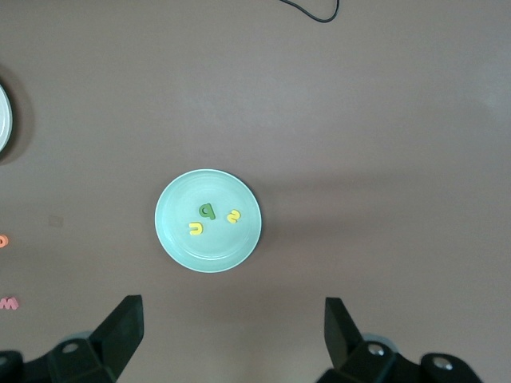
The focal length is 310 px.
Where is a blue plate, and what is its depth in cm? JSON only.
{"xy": [208, 221], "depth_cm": 59.1}
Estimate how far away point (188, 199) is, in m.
0.586
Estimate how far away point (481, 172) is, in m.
0.559
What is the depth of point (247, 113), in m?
0.559
